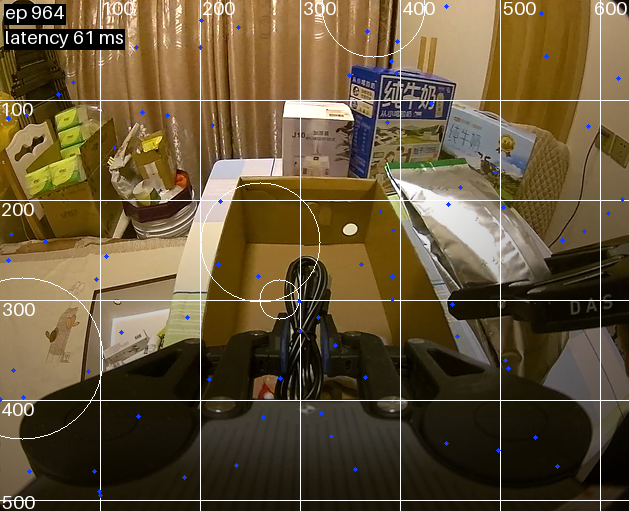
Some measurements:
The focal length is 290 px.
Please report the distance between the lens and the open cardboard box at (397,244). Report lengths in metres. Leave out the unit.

0.358

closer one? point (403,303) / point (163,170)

point (403,303)

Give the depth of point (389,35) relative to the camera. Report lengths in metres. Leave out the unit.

1.159

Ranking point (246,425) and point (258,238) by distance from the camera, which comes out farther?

point (258,238)

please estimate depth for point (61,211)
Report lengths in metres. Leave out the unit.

0.804

